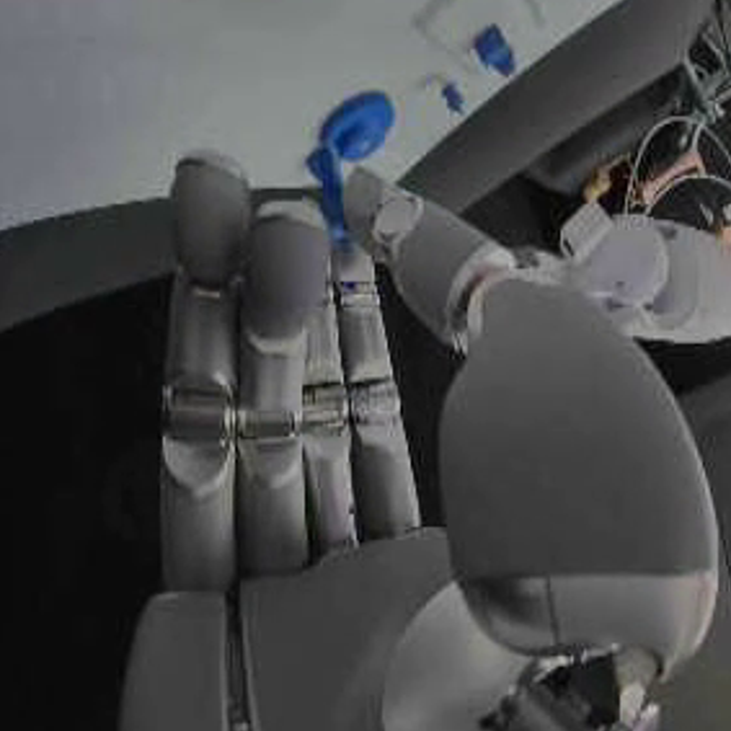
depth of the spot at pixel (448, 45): 0.20 m
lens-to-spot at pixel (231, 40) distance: 0.13 m
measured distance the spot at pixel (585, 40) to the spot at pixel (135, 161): 0.41 m
